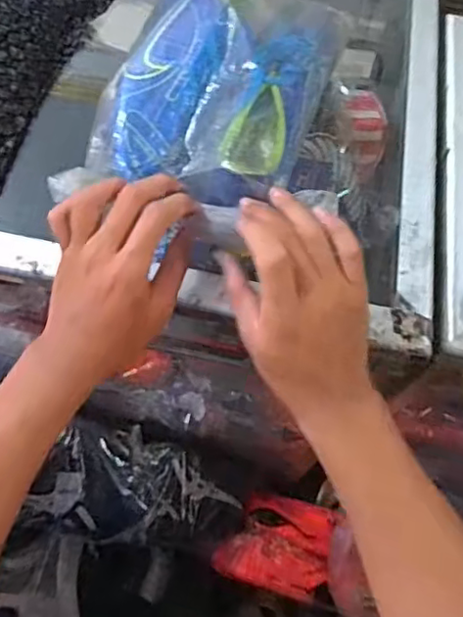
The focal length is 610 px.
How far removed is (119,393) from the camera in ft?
3.399

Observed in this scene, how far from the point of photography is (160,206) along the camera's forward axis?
416 mm

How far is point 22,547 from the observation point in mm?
1313

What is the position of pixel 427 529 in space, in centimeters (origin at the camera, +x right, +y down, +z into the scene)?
(12.3, 13.1, 42.2)

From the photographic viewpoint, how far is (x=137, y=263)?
41.9 cm

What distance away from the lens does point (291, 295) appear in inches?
15.13

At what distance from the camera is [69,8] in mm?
571

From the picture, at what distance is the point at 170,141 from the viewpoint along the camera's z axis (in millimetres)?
460

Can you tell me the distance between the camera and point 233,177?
0.431m

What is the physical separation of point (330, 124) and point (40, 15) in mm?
316

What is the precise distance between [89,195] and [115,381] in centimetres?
64.6

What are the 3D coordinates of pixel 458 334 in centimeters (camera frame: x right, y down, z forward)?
(18.2, 1.5, 50.4)

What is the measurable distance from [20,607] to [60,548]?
147 mm

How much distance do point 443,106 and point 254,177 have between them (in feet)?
0.891

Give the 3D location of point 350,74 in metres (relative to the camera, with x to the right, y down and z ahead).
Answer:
(0.146, -0.285, 0.693)

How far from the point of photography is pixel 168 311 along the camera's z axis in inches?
18.02
